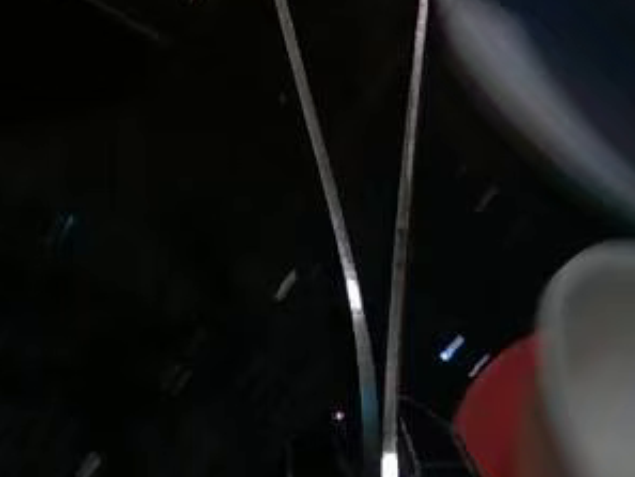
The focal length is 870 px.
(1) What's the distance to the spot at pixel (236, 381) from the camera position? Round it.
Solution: About 23 cm.
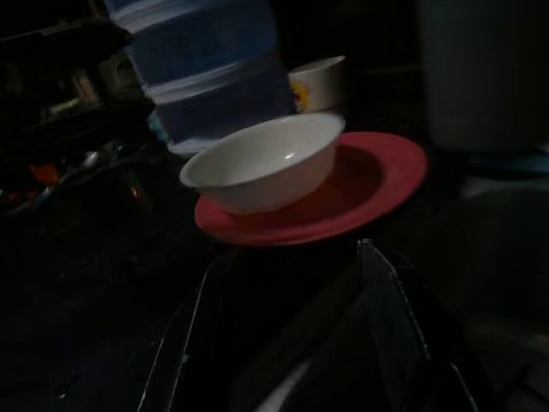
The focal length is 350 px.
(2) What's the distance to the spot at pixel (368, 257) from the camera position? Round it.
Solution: About 10 cm.
